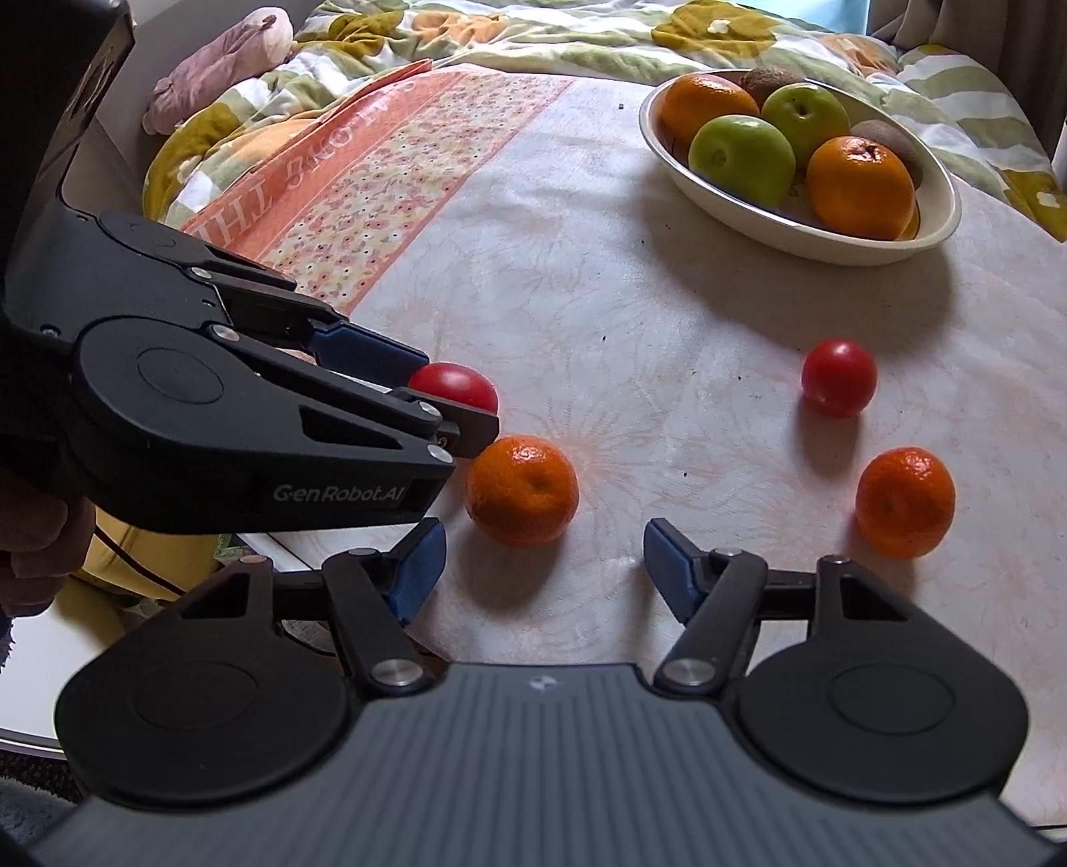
If you cropped inward from the left edge of this photo, which would be cut off first, the mandarin seen at (520, 483) or the pink soft toy? Format: JSON
Answer:
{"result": "the pink soft toy"}
Does nudging the pink soft toy on its right side, as the camera sees it, move it farther or closer, relative to the mandarin seen at (520, 483)? Format: JSON
Answer:
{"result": "farther"}
First claim: the mandarin seen at (520, 483) is closer to the camera than the pink soft toy. Second claim: the pink soft toy is closer to the camera than the mandarin seen at (520, 483). Which should be accepted, the first claim or the second claim? Format: JSON
Answer:
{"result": "the first claim"}
If y increases upward from the bottom of the image, is the y of the pink soft toy minus the y of the mandarin seen at (520, 483) positive or negative? Format: JSON
Answer:
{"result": "positive"}
